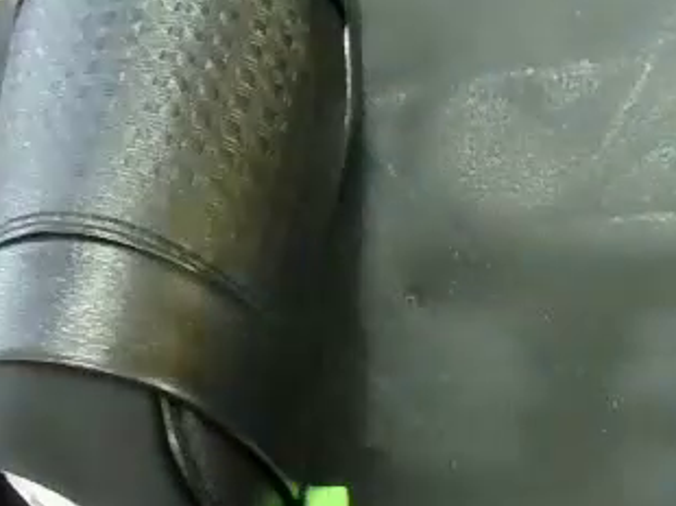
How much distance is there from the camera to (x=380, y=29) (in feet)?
0.605

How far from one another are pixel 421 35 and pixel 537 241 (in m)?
0.054

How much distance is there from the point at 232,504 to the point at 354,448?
7.7 cm

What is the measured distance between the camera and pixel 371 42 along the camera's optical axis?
0.608 feet

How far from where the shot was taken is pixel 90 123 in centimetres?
13.7

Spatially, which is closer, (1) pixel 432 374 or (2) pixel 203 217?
(2) pixel 203 217

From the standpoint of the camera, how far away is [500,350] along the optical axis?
0.584ft

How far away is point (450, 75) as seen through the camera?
0.179m

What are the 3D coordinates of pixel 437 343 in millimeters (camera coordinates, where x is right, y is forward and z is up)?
(23, 184, -21)

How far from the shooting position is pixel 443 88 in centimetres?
18.0

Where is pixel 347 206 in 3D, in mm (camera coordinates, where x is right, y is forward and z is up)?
(2, 191, 11)

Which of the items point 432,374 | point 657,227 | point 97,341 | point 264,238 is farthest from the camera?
point 432,374

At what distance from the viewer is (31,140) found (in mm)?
140

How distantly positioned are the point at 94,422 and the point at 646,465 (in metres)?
0.123

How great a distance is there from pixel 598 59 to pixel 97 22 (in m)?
0.106

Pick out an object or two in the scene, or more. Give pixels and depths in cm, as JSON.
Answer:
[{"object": "black glossy shoe", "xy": [166, 114], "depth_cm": 13.8}]

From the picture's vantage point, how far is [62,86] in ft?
0.466

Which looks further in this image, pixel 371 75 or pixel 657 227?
pixel 371 75
